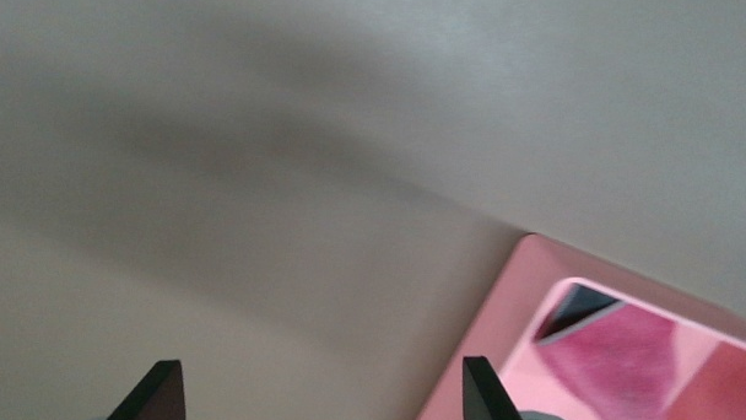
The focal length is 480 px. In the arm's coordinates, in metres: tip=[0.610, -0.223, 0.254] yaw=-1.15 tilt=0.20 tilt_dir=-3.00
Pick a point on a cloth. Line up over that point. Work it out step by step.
Cloth: at (623, 355)
Spot straight below the gripper: (357, 169)
Error right in the image ≈ 0.246 m
Error up in the image ≈ -0.170 m
Image right, in the arm's axes = (cos(yaw), sin(yaw)) = (cos(-1.15), sin(-1.15)) = (0.408, -0.913)
Image up, in the arm's axes = (-sin(yaw), cos(yaw)) = (0.913, 0.408)
Move = error right × image right + error up × image up = 0.246 × (0.408, -0.913) + (-0.170) × (0.913, 0.408) = (-0.055, -0.294) m
Target = tip + move = (0.610, -0.223) + (-0.055, -0.294) = (0.555, -0.517) m
Distance to move = √((-0.055)² + (-0.294)²) = 0.299 m
Lined up before moving (within 0.02 m)? 0.299 ≥ 0.02, so no
